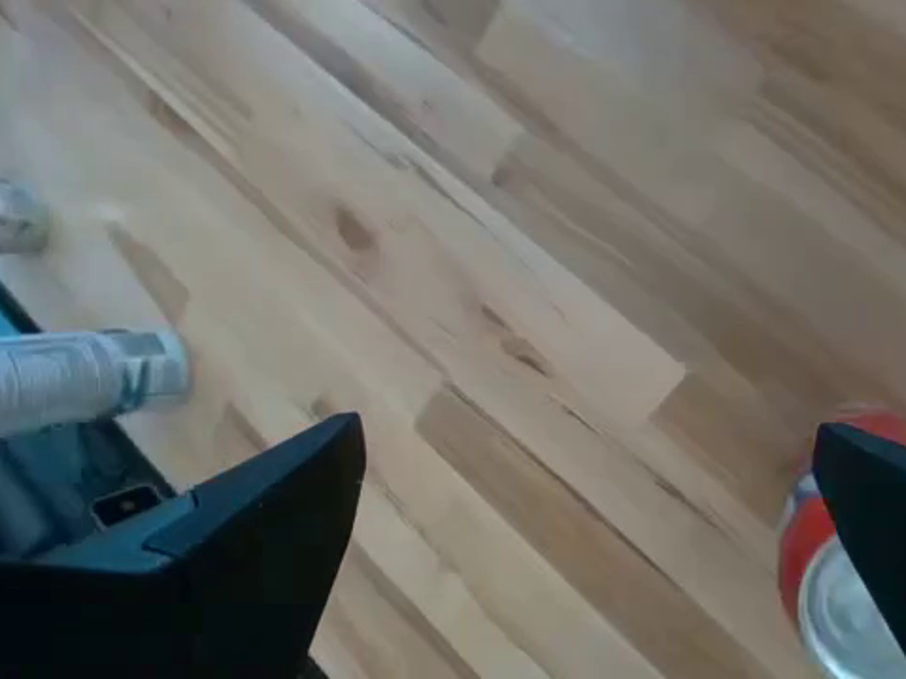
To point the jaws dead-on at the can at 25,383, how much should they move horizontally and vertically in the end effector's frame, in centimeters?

Move the gripper 29.7 centimeters to the left and 8.4 centimeters down.

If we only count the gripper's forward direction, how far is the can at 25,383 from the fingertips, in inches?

I'd say 8.2 inches.

